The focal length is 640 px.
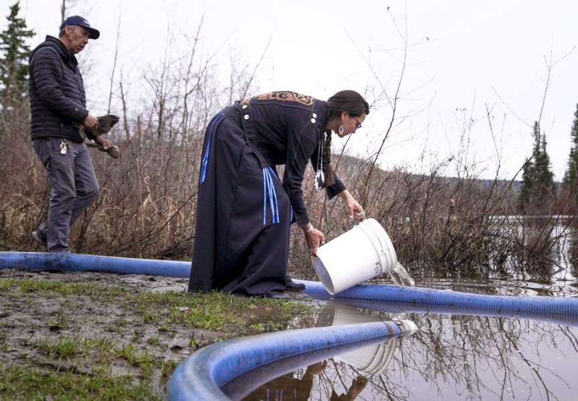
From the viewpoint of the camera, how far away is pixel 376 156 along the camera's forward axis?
664cm

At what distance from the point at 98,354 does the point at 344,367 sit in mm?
1113

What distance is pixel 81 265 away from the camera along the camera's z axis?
18.0 feet

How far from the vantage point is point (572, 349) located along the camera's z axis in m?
3.46

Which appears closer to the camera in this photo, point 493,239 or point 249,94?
point 493,239

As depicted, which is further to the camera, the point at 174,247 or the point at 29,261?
the point at 174,247

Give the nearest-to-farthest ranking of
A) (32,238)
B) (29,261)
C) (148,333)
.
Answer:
1. (148,333)
2. (29,261)
3. (32,238)

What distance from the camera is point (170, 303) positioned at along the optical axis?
152 inches

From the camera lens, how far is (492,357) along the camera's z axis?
10.7 ft

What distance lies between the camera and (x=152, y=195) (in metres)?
7.34

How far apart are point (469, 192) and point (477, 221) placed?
327mm

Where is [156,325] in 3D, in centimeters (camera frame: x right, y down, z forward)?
(-69, 65, 332)

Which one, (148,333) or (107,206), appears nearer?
(148,333)

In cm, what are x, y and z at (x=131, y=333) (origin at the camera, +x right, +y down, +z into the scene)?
(-77, 65, 311)

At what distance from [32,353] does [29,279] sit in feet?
7.25

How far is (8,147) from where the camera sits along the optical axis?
9328 mm

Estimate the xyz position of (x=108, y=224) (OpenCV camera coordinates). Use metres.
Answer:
(-1.94, 0.25, 6.83)

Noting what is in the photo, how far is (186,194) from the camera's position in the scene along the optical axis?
7520 millimetres

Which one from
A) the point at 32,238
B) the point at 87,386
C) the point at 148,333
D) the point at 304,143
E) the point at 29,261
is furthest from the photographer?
the point at 32,238

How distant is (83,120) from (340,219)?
9.80 ft

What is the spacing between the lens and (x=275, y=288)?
4.34 metres

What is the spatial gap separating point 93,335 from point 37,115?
2.96 metres

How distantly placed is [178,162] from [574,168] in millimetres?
4523
